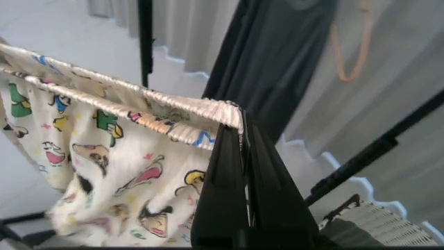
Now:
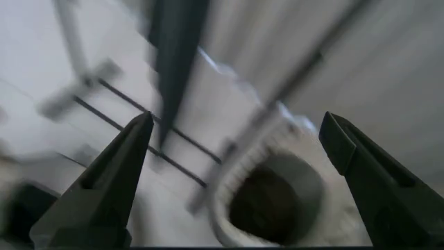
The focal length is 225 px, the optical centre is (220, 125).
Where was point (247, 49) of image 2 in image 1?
[299, 108]
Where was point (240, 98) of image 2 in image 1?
[291, 155]
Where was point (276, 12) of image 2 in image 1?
[331, 76]
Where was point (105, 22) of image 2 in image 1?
[169, 82]
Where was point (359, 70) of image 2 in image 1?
[428, 133]
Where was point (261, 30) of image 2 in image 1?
[314, 91]
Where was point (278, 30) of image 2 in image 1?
[333, 92]
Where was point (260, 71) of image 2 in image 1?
[313, 129]
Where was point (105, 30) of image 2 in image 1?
[169, 89]
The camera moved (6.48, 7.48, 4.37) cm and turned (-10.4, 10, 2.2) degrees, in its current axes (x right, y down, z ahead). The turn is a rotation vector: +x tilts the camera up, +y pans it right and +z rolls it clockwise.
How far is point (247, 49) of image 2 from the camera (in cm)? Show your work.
Same point in image 1: (299, 108)
Lens distortion: small
Corrected for the turn = (299, 108) rotated by (10.4, -10, -2.2) degrees = (257, 65)
Disparity in y = 65 − 49 = 16 px
Pixels from centre = 65 − 125 = -60 px
Depth = (focal length × move down − pixels from centre × move ahead) ÷ disparity = (225 × 7.48 − (-60) × 4.37) ÷ 16 = (1683 − (-262.2)) ÷ 16 = 1945.2 ÷ 16 = 121.6 cm
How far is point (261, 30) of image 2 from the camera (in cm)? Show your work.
Same point in image 1: (314, 91)
Lens distortion: small
Corrected for the turn = (314, 91) rotated by (10.4, -10, -2.2) degrees = (272, 48)
Disparity in y = 48 − 30 = 18 px
Pixels from centre = 48 − 125 = -77 px
Depth = (focal length × move down − pixels from centre × move ahead) ÷ disparity = (225 × 7.48 − (-77) × 4.37) ÷ 18 = (1683 − (-336.49)) ÷ 18 = 2019.49 ÷ 18 = 112.2 cm
